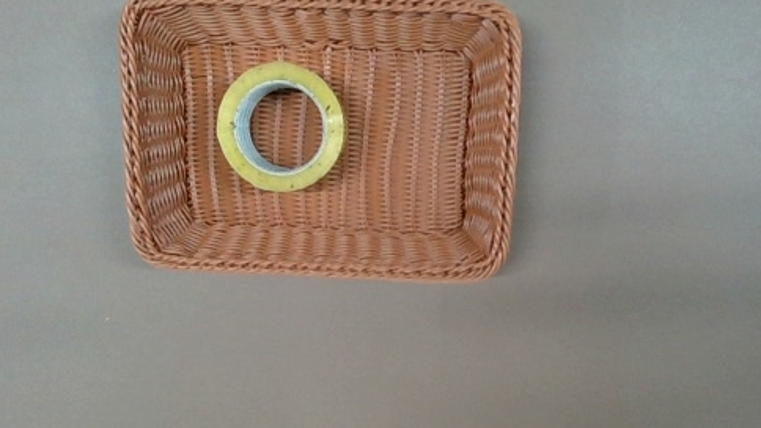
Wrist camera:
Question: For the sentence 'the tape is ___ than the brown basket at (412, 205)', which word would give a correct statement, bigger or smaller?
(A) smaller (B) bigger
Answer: (A) smaller

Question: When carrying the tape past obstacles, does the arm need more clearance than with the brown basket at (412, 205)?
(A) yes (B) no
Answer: (B) no

